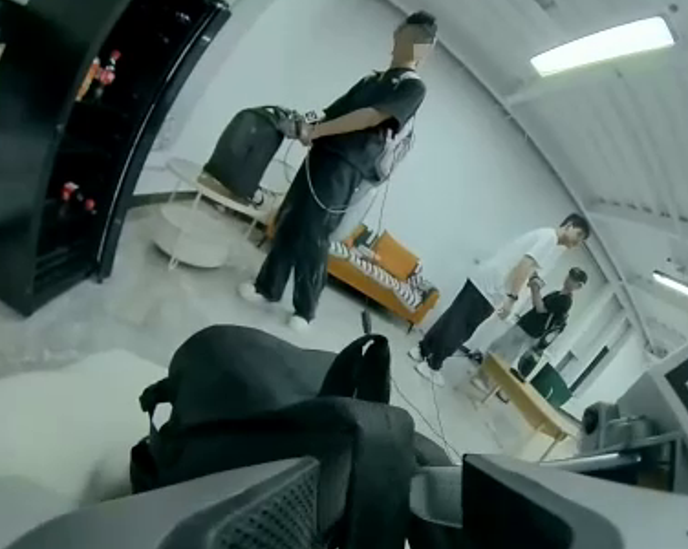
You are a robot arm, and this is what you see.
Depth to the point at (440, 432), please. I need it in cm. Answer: 144 cm from the camera.
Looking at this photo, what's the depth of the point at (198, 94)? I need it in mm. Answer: It's about 1632 mm away.
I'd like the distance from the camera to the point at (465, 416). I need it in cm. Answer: Approximately 181 cm.
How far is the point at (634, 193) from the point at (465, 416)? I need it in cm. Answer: I'd say 315 cm.
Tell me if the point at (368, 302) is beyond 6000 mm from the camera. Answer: No
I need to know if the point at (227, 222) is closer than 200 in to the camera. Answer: Yes
